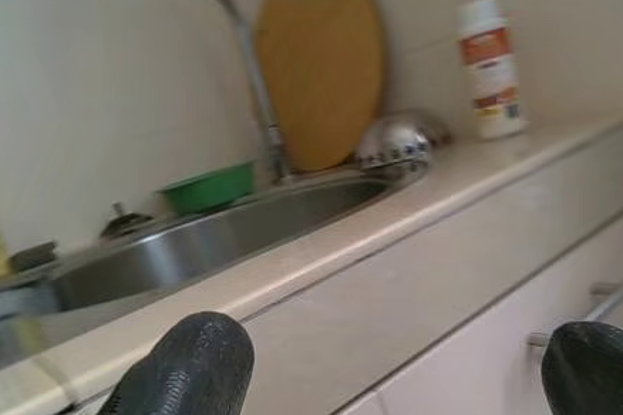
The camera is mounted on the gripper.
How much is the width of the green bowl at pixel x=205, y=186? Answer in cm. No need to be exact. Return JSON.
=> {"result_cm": 5}
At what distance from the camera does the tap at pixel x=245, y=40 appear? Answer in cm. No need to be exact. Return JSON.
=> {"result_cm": 83}
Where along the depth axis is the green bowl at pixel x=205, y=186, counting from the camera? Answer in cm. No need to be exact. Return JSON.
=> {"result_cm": 77}
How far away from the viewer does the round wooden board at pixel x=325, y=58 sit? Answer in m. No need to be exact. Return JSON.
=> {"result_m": 0.82}
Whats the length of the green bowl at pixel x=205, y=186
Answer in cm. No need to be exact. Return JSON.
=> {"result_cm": 13}
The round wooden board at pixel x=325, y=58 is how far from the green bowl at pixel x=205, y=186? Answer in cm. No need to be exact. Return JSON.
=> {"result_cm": 25}
